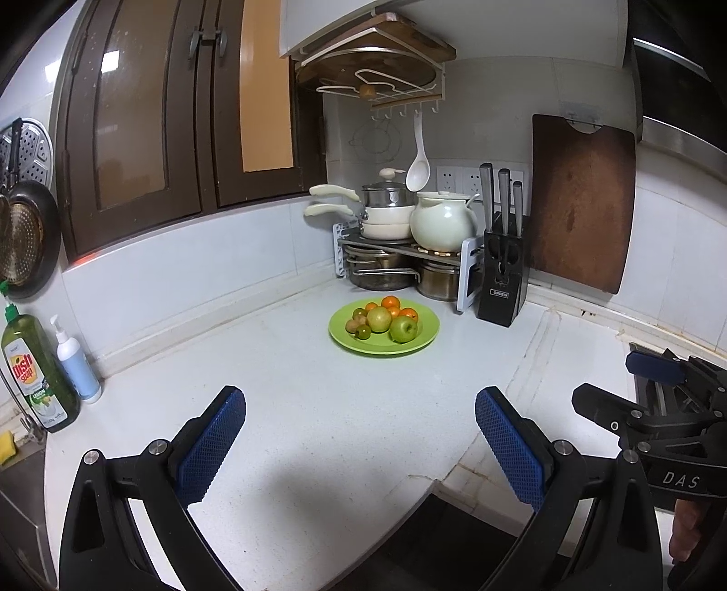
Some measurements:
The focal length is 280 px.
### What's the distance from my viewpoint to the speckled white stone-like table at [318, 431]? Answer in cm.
Around 34.5 centimeters.

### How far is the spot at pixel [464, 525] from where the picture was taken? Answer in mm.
Around 226 millimeters.

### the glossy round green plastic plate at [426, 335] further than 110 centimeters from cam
No.

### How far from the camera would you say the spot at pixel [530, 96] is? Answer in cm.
Around 43.9 centimeters.

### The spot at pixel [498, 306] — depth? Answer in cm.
Around 55.4 centimeters.

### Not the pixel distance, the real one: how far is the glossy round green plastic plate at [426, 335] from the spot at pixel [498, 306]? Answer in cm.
Around 18.4 centimeters.

